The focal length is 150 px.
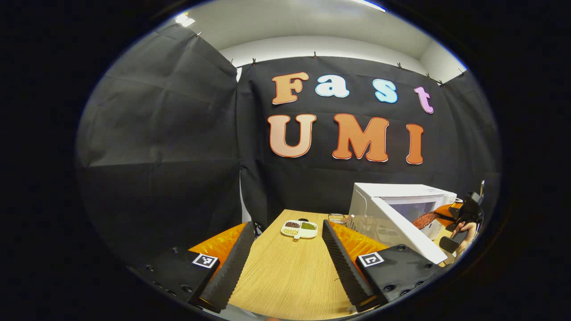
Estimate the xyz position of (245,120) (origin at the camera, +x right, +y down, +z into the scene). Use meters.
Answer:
(-0.302, -0.366, 1.015)

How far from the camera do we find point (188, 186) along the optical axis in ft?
1.830

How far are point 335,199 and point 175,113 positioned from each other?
1.056m

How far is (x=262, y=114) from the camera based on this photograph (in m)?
1.004

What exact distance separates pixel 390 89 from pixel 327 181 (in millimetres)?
921

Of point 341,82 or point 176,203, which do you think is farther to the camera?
point 341,82

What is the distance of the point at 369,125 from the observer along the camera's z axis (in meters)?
0.762

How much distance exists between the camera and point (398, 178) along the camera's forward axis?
716 millimetres

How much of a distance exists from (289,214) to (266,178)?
36.4cm

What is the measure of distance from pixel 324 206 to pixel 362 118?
0.699 metres

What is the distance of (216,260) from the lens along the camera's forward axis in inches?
2.48

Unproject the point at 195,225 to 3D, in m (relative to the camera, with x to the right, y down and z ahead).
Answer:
(-0.474, 0.378, 0.578)

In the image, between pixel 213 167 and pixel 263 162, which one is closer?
pixel 213 167

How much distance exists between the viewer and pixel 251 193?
1058mm

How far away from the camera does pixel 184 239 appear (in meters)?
0.491

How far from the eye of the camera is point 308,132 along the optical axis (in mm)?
885

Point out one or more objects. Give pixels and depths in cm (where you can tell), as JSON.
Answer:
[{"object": "divided dish", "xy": [299, 229], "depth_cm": 58.0}, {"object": "wooden table", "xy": [290, 276]}]

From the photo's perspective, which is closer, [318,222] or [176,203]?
[176,203]
